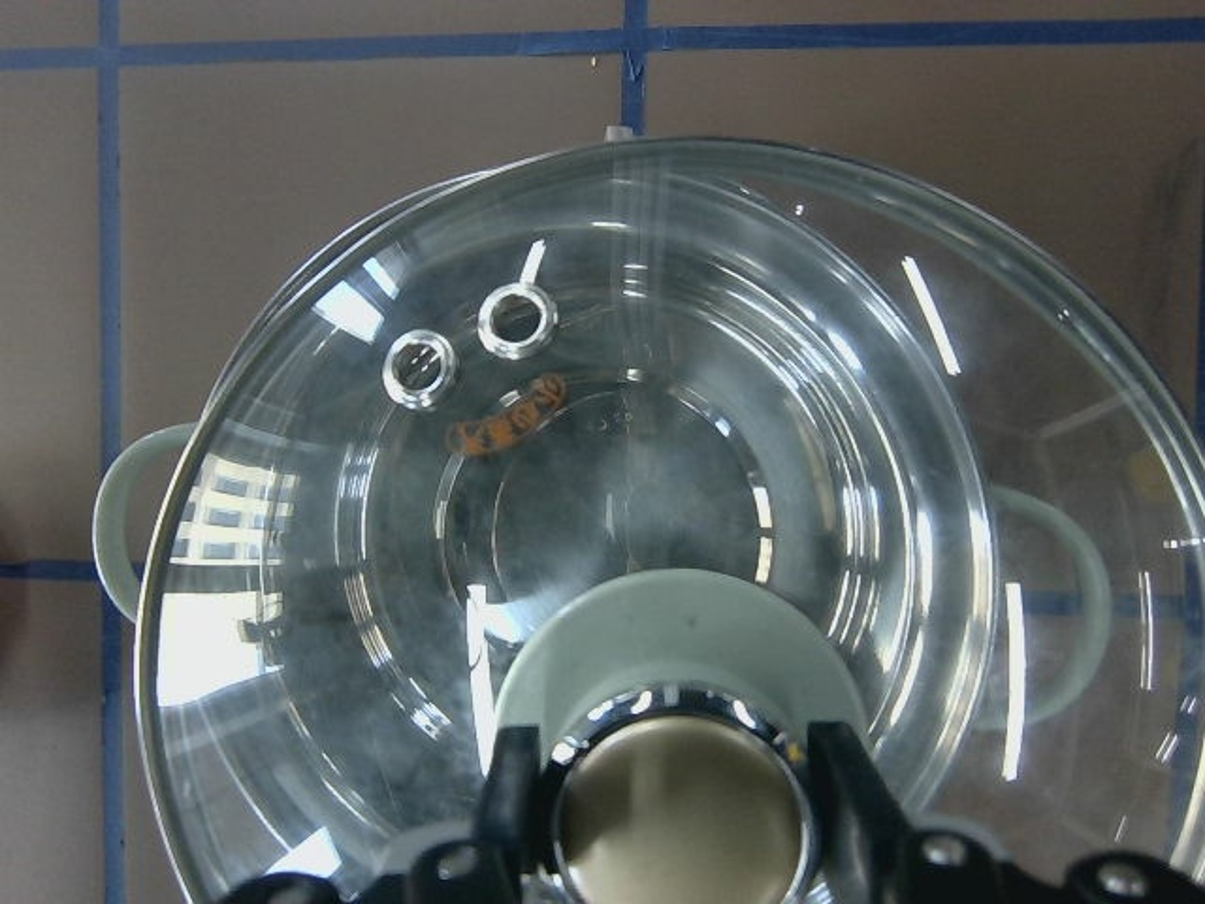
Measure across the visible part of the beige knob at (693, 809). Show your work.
Physical size ≈ 3.6 cm
Endpoints: (560, 809), (801, 809)
Apparent size = 801 − 560 = 241 px
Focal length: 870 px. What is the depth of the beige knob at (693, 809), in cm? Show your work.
Depth = focal length × physical size / apparent size = 870 × 3.6 / 241 = 13.0 cm
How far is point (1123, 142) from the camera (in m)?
0.357
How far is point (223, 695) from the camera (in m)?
0.206
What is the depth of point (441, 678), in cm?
23.5
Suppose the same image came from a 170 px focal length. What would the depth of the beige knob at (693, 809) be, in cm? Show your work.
Depth = focal length × physical size / apparent size = 170 × 3.6 / 241 = 2.5 cm
